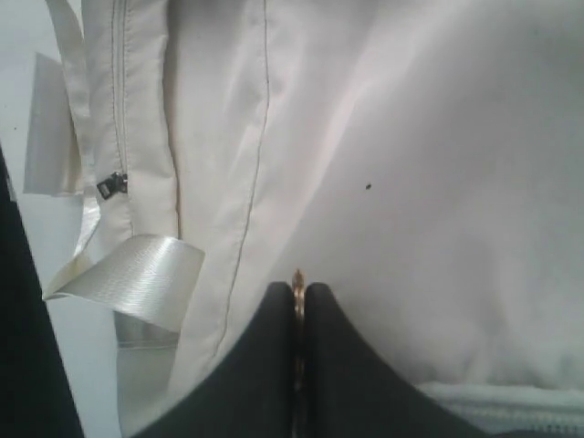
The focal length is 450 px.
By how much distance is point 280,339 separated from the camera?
0.290 ft

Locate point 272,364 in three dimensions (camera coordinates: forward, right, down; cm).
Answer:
(8.0, -0.3, 2.9)

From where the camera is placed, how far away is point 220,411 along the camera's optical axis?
0.065 m

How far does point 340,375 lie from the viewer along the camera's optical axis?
0.075m

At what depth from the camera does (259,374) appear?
0.076 meters

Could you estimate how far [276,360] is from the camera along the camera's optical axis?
8.1 cm

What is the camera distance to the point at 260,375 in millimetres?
76

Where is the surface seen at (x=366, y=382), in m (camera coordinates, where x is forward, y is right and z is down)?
(0.073, 0.012, 0.030)

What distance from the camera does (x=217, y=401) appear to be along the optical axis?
69 mm

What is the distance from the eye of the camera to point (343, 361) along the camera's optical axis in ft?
0.262

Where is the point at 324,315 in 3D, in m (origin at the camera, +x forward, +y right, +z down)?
(0.097, 0.007, 0.025)

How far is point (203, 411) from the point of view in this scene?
66mm
